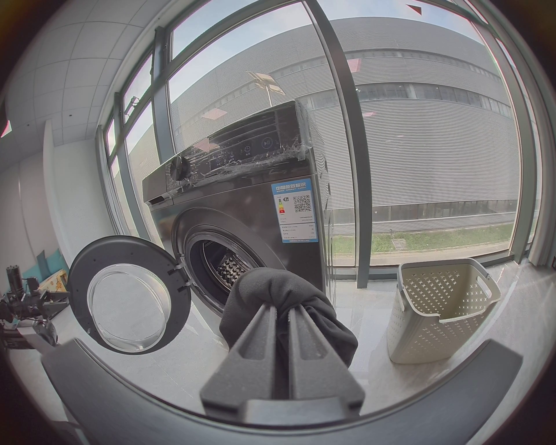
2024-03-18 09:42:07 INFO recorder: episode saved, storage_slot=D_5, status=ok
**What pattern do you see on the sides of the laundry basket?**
The sides of the basket are dotted with rows of small holes.

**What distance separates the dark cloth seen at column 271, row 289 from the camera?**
8.4 centimetres

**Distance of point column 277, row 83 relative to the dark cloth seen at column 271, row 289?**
105.3 centimetres

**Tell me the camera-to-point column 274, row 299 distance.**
8.0 centimetres

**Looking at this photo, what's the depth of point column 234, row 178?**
26.6 centimetres

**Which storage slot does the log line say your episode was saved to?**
D_5

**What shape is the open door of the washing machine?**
Round

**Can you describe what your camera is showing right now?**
My gripper is holding a dark cloth in front of an open black front-loading washing machine, with a light-coloured basket to the right and large windows behind.

